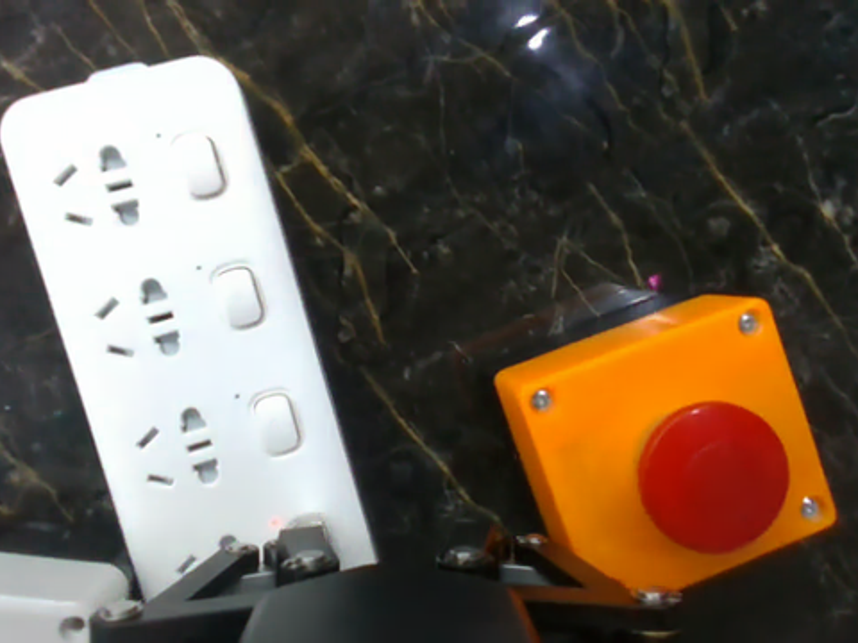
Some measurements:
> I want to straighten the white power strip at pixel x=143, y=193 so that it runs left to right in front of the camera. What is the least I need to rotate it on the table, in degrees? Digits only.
75
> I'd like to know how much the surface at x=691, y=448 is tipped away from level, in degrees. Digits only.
12
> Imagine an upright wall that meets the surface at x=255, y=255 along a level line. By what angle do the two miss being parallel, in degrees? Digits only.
87
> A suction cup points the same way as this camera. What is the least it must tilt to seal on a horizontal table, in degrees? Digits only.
8
